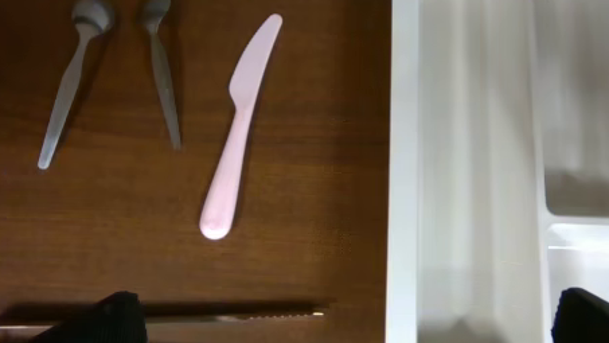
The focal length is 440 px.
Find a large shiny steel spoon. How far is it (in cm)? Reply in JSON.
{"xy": [92, 10], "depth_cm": 32.7}
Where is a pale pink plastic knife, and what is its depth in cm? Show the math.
Pixel: (221, 203)
Opposite edges: (209, 238), (263, 24)
Span in pixels = √((263 - 209)² + (238 - 24)²) = 221 px
True span ≈ 16.4 cm
Distance = focal length × true span / span in pixels = 440 × 16.4 / 221 = 32.7 cm
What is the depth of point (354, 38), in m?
0.335
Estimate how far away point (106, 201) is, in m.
0.304
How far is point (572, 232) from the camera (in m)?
0.268
